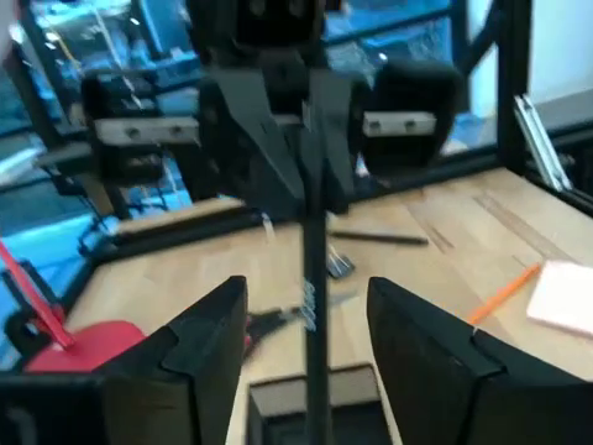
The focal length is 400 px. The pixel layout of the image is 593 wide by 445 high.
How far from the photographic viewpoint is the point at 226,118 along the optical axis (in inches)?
6.52

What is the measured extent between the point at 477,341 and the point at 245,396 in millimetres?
347

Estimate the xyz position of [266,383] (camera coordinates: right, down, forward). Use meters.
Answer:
(-0.025, 0.131, 0.321)

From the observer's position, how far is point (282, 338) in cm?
43.3

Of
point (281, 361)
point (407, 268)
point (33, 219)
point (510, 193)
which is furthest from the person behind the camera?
point (33, 219)

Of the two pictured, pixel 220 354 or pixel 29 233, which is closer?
pixel 220 354

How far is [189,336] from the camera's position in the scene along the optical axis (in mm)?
68

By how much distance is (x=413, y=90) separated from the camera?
8.27 inches

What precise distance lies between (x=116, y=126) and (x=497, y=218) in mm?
514

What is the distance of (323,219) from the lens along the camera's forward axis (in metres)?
0.143

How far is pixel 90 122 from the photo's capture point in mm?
177

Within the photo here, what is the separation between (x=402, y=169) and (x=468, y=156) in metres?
0.545

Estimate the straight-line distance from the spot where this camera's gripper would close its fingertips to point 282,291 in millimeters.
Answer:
405

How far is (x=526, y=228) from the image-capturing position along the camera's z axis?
0.518m

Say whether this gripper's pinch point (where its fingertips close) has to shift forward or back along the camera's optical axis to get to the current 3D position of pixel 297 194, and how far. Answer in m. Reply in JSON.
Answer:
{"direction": "forward", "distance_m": 0.024}

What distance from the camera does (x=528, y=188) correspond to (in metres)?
0.605

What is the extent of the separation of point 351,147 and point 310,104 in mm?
33

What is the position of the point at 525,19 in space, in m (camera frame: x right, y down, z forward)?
(0.293, -0.261, 0.530)

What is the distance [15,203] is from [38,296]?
10.895 feet

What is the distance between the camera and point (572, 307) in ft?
1.233

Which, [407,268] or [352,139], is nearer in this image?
[352,139]

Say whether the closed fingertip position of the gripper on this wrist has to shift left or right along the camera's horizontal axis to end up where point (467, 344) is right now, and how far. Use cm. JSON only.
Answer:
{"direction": "right", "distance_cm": 2.5}

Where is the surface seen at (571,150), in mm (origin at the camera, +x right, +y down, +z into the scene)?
(446, -118, 673)

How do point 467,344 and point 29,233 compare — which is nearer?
point 467,344

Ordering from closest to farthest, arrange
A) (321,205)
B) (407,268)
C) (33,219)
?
(321,205), (407,268), (33,219)

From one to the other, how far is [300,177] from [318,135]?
0.073 feet

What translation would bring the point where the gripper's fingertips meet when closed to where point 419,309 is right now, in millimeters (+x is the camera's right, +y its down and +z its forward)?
(22, -2, -26)
